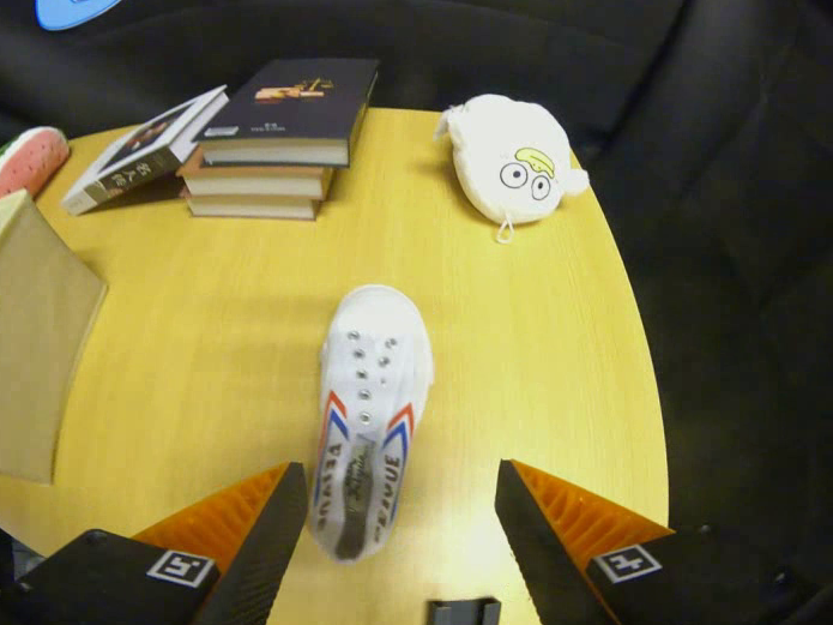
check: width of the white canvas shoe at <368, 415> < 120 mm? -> Yes.
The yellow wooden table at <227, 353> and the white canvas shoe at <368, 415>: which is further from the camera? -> The yellow wooden table.
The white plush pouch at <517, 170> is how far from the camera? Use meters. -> 0.383 m.
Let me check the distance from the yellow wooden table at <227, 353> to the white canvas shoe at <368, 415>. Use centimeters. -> 16.4 cm.
